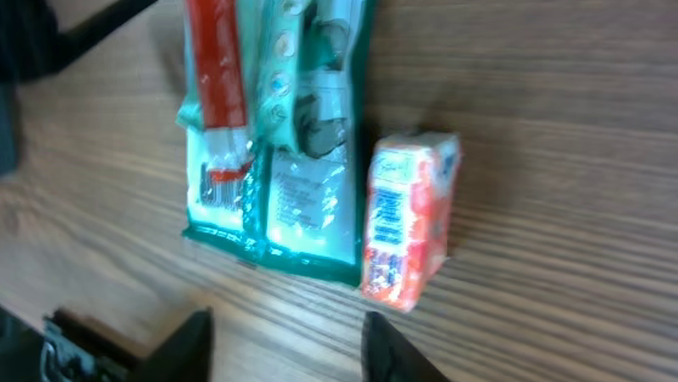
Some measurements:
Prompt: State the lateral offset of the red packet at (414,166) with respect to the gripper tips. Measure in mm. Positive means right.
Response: +49

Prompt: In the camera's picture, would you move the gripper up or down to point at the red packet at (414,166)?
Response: up

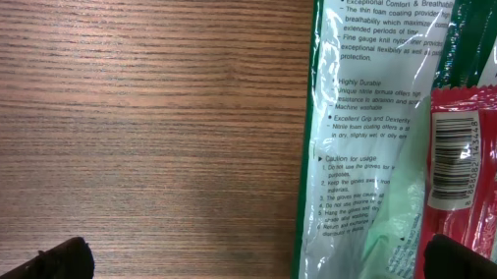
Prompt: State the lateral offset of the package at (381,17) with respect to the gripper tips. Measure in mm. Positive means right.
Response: +48

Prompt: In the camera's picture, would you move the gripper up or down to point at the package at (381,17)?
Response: up

